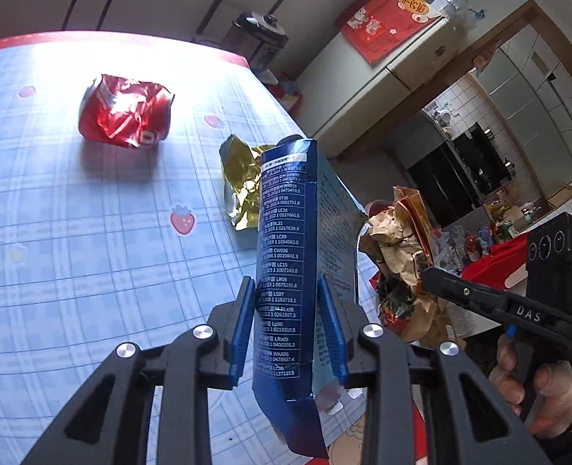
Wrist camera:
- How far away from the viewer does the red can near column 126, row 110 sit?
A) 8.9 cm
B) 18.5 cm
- B) 18.5 cm
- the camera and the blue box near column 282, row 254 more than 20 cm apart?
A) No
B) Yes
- A) No
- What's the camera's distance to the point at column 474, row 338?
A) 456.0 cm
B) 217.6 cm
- B) 217.6 cm
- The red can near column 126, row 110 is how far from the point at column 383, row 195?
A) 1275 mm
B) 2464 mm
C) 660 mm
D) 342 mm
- B) 2464 mm
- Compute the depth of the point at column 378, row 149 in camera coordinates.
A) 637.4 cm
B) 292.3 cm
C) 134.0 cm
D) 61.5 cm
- B) 292.3 cm
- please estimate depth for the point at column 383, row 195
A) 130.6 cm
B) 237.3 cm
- B) 237.3 cm
